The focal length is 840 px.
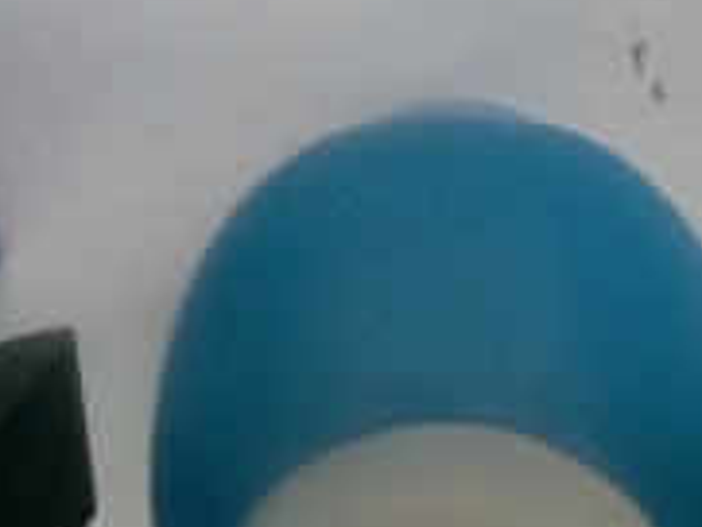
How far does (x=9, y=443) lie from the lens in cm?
8.1

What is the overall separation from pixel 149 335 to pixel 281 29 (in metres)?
0.090

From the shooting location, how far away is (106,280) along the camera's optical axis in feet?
0.771

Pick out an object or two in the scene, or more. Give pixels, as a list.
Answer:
- blue bulb (455, 327)

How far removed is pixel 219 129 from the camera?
226mm

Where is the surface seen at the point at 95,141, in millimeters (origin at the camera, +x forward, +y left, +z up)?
(229, 68, 32)

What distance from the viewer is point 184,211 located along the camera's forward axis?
0.755 ft

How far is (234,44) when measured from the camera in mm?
222

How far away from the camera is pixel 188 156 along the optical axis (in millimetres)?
228

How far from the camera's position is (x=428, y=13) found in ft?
0.710

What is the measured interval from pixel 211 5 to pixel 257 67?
0.063 ft

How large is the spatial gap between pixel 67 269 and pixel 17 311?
0.020 m

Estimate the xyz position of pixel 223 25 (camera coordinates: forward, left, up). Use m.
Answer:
(0.221, 0.033, 0.061)

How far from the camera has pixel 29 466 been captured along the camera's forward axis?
0.084 metres
